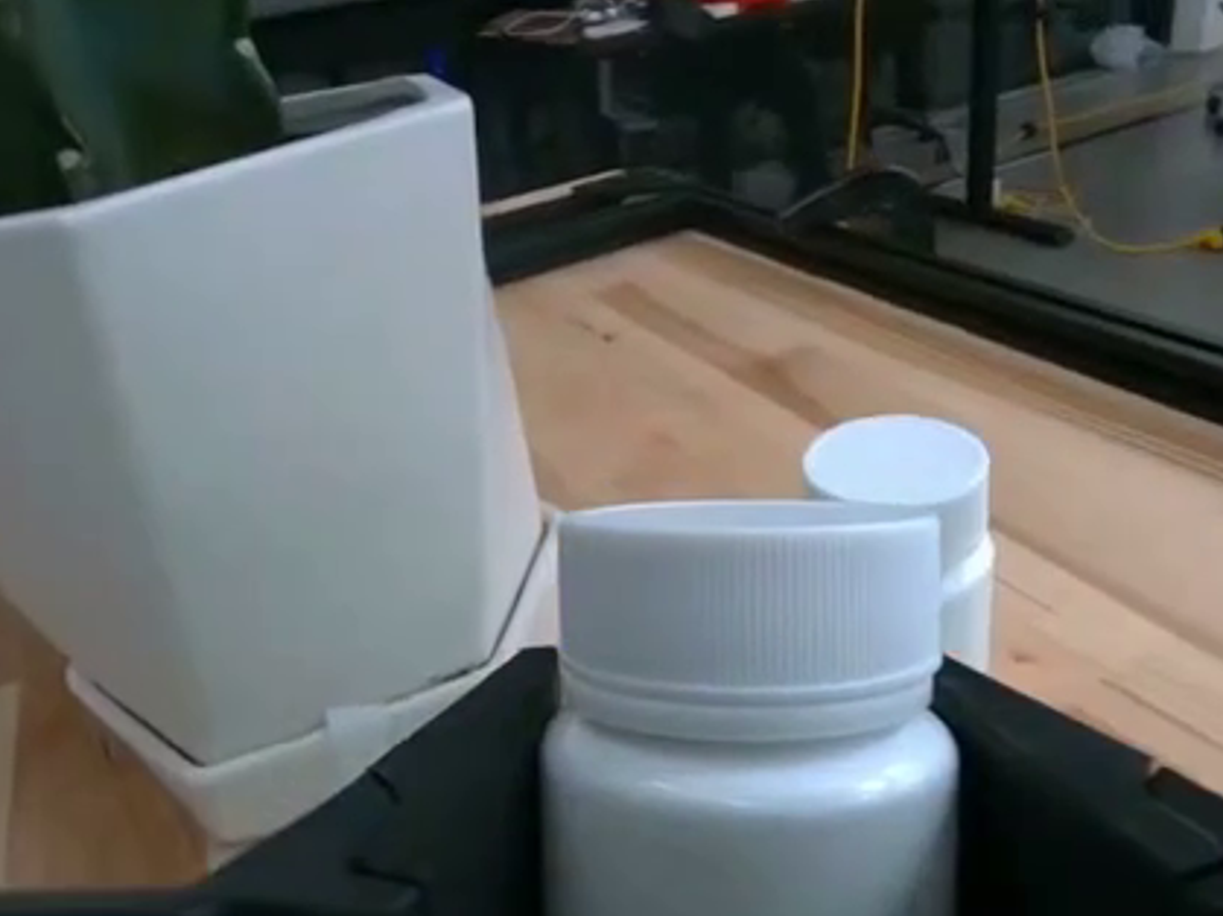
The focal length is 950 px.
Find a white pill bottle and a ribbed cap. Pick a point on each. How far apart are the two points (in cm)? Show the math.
White pill bottle: pixel (745, 771), depth ~ 7.8 cm
Ribbed cap: pixel (734, 698), depth ~ 7.8 cm
Gap across the image ~ 0.6 cm
Depth gap = 7.8 - 7.8 = 0.0 cm
Distance = sqrt(gap across the image**2 + depth gap**2) = sqrt(0.6**2 + 0.0**2) = 0.6 cm
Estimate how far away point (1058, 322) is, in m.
0.356
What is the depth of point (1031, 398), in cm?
33.5
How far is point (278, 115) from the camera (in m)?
0.187
